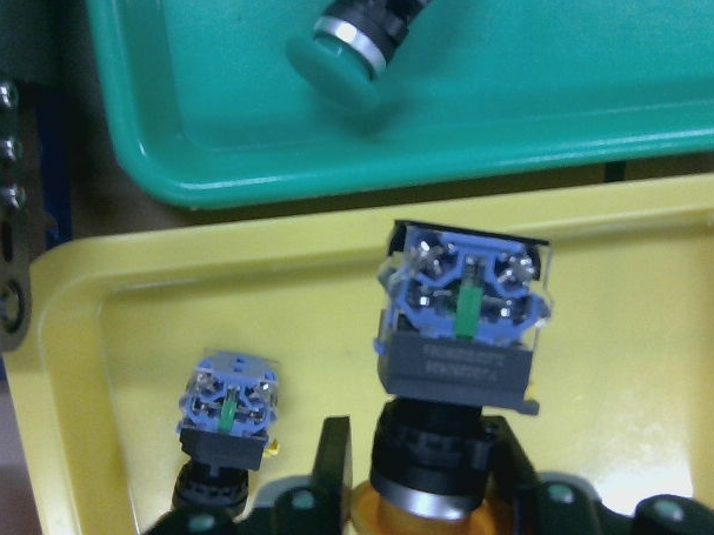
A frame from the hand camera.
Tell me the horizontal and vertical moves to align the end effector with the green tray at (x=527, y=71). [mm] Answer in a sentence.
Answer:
Translate 54 millimeters right and 127 millimeters up.
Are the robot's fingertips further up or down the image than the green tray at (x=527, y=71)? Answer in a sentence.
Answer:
The robot's fingertips are further down in the image.
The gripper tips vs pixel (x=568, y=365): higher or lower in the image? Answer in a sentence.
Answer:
In the image, the gripper tips appear lower than pixel (x=568, y=365).
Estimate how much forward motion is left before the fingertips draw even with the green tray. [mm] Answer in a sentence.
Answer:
The green tray is 89 millimeters ahead.
